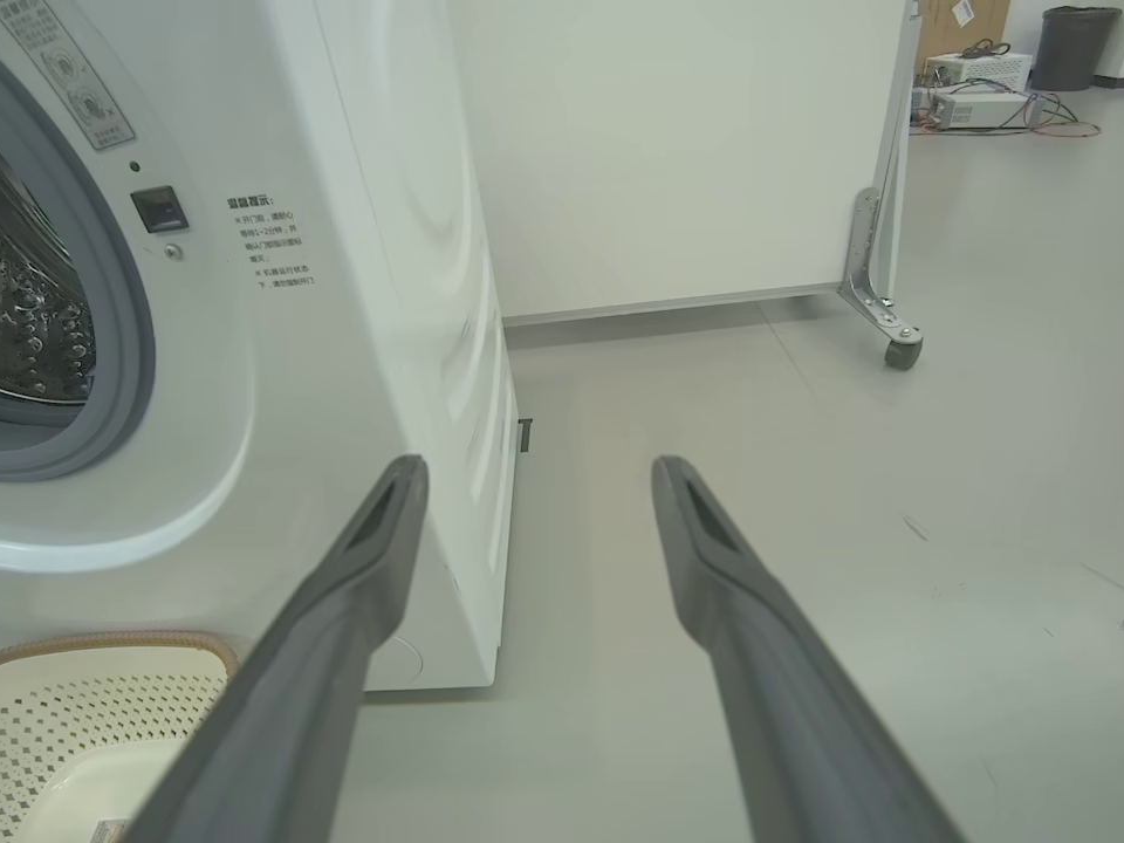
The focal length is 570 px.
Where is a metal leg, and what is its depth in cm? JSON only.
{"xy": [858, 294], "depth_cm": 96.2}
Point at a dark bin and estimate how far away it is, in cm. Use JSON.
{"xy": [1071, 56], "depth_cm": 243.7}
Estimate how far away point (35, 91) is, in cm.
26.3
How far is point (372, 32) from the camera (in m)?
0.343
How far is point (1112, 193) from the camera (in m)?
1.329
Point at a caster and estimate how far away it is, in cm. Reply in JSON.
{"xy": [905, 353], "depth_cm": 86.5}
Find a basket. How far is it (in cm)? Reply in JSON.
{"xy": [73, 712], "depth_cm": 53.2}
